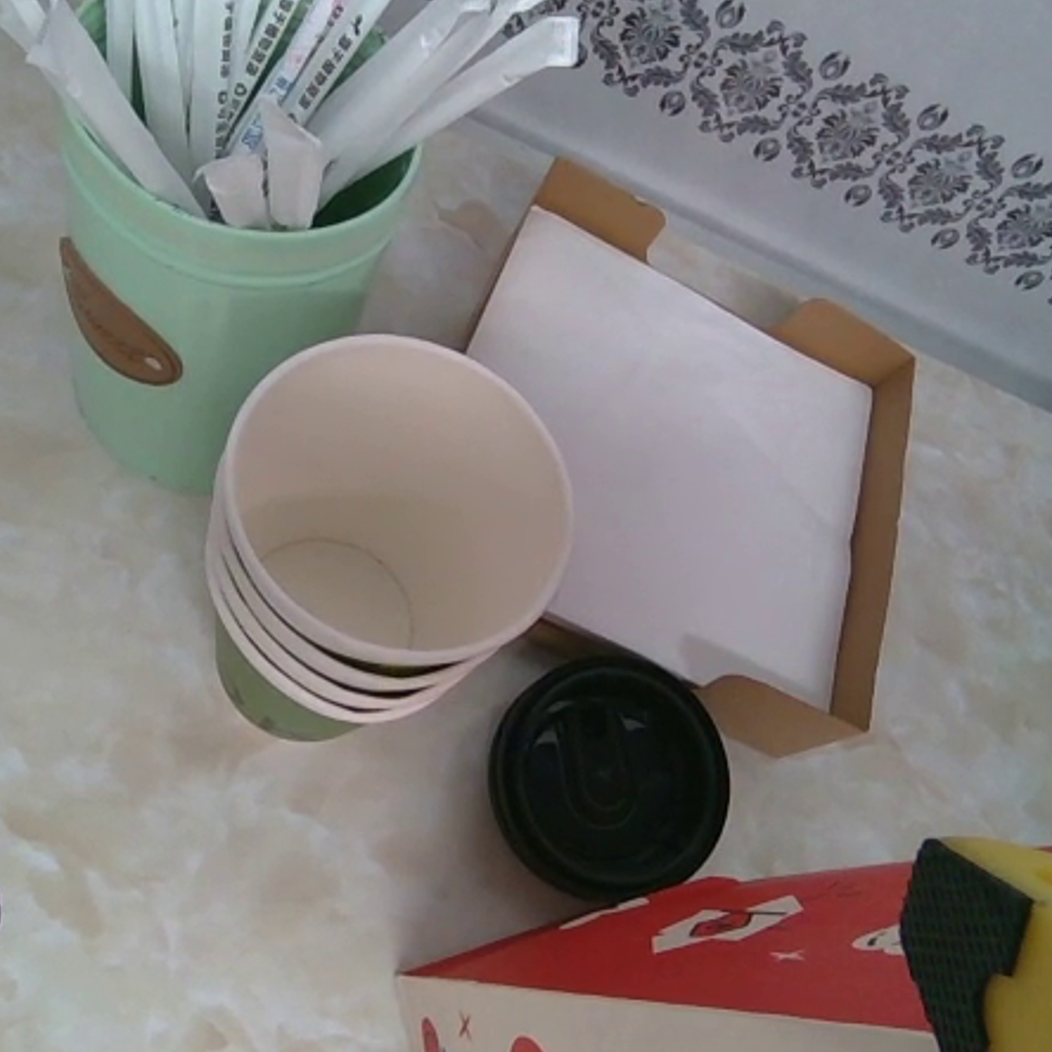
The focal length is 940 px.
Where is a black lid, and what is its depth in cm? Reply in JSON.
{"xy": [607, 757], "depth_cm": 36.2}
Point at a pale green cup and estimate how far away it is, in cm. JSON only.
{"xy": [233, 299], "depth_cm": 26.8}
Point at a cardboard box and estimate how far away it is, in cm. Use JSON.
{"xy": [711, 986], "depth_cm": 17.9}
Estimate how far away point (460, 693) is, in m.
0.378
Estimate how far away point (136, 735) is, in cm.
33.4
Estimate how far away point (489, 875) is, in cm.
35.3
